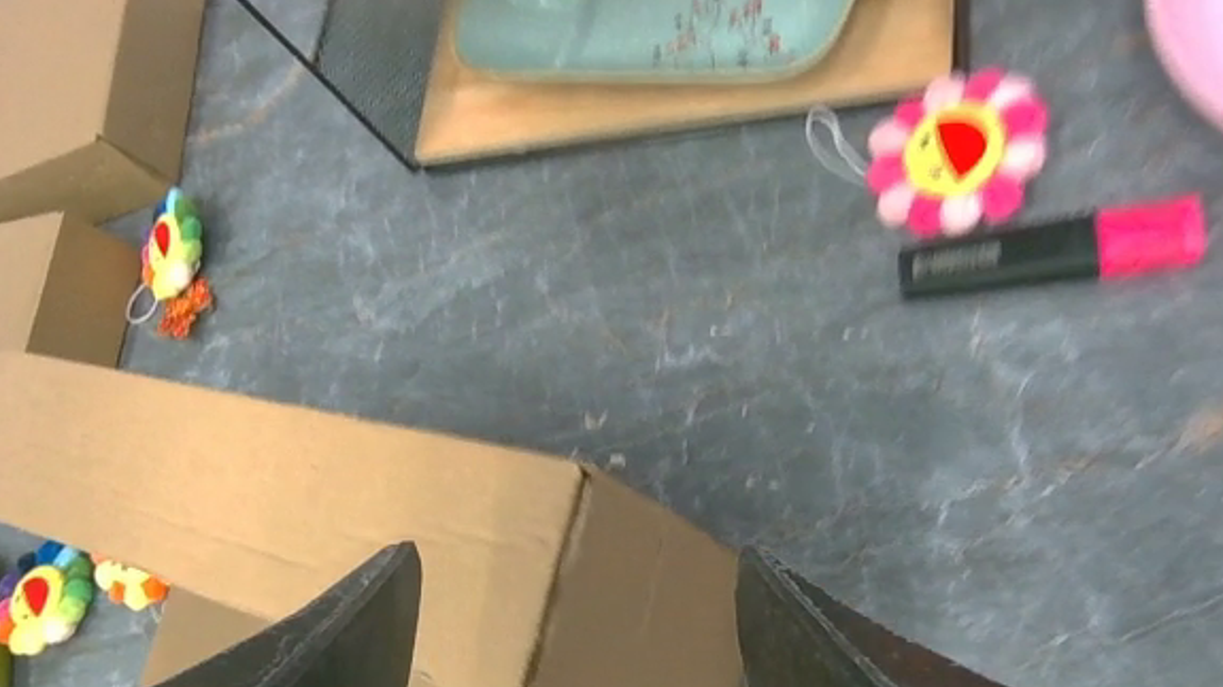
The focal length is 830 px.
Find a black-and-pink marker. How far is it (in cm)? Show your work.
Pixel: (1124, 243)
Edge pixels: (1047, 221), (1056, 278)
Span in pixels = √((1056 - 1047)² + (278 - 221)²) = 58 px
Physical span ≈ 2.3 cm
Depth = focal length × physical span / span in pixels = 830 × 2.3 / 58 = 32.9 cm
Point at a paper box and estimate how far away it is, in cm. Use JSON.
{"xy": [49, 94], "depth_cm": 57.3}
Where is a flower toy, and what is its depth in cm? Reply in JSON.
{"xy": [958, 154], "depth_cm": 34.2}
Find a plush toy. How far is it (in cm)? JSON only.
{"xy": [120, 583], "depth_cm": 48.6}
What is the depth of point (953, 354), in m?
0.340
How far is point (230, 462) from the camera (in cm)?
24.1
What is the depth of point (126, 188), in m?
0.576
